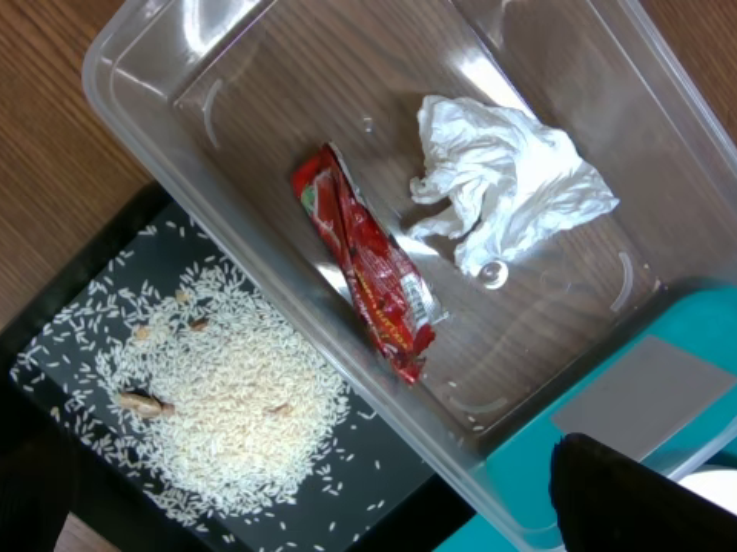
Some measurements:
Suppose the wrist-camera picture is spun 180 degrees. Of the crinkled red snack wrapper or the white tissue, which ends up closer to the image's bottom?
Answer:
the white tissue
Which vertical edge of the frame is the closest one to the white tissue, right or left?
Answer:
right
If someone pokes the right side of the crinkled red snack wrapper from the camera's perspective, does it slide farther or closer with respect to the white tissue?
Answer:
farther
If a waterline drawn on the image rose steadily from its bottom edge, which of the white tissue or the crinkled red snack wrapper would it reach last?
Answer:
the white tissue
